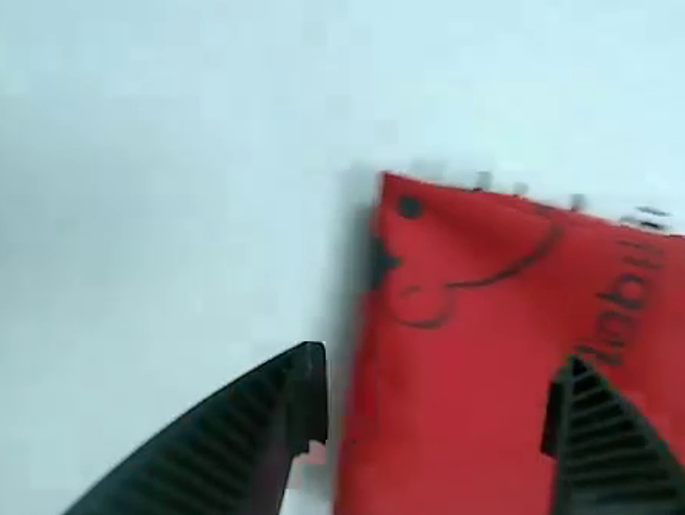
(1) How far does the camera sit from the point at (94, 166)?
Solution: 277 mm
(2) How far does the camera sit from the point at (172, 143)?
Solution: 279 mm
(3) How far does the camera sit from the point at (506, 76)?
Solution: 288 mm
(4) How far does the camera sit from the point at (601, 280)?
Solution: 248 mm
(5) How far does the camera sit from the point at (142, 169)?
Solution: 278 mm
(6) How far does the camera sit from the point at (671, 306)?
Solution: 248 mm
